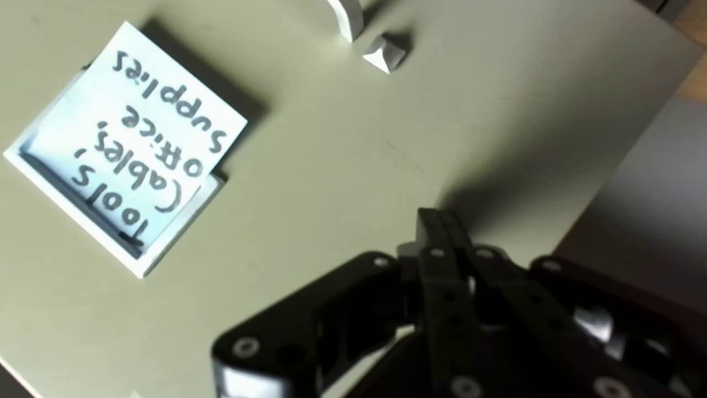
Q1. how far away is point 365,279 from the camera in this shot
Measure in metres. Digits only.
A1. 0.112

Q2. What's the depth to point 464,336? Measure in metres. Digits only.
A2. 0.082

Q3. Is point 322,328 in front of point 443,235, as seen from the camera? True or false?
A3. true

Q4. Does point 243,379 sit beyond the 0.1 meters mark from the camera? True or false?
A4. false

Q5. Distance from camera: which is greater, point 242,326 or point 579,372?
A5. point 242,326

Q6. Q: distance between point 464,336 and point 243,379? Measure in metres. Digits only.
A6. 0.045

